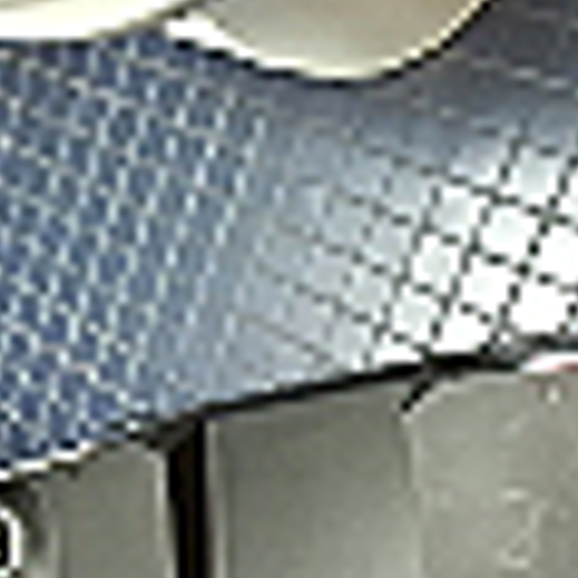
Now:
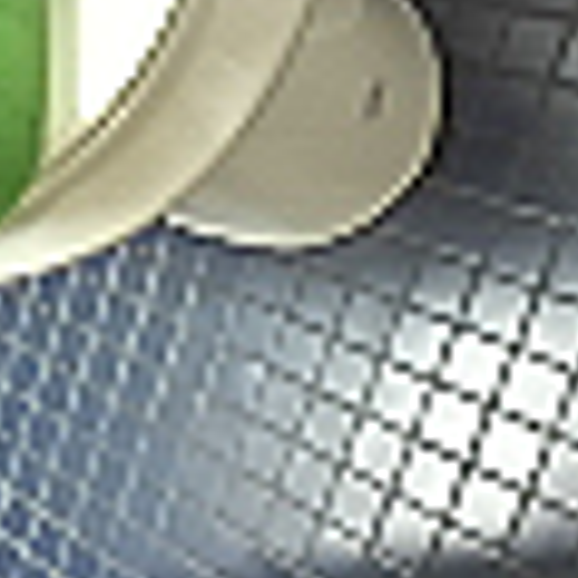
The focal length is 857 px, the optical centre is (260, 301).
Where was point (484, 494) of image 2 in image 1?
[541, 296]
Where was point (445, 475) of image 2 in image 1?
[502, 278]
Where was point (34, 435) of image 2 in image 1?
[102, 269]
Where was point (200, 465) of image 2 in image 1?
[265, 287]
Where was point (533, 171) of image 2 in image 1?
out of view
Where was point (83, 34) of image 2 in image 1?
out of view
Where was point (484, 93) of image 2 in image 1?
out of view
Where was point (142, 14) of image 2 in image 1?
out of view
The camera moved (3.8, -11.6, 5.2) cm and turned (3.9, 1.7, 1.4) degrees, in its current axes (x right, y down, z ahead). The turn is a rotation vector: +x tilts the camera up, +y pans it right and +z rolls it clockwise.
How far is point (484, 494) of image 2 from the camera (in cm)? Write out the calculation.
Same point in image 1: (541, 296)
Lens distortion: small
Without the rotation = (541, 296) rotated by (-3.9, -1.7, -1.4) degrees = (514, 348)
Parallax in y = 348 - 494 = -146 px
Pixels from centre = 348 - 301 = 47 px
Depth = (focal length × move down - pixels from centre × move ahead) / parallax = (857 × (-11.6) - 47 × 5.2) / (-146) = (-9941.2 - 244.4) / (-146) = -10185.6 / (-146) = 69.8 cm
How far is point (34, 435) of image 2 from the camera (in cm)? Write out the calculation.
Same point in image 1: (102, 269)
Lens distortion: small
Without the rotation = (102, 269) rotated by (-3.9, -1.7, -1.4) degrees = (76, 332)
Parallax in y = 332 - 435 = -103 px
Pixels from centre = 332 - 301 = 31 px
Depth = (focal length × move down - pixels from centre × move ahead) / parallax = (857 × (-11.6) - 31 × 5.2) / (-103) = (-9941.2 - 161.2) / (-103) = -10102.4 / (-103) = 98.1 cm
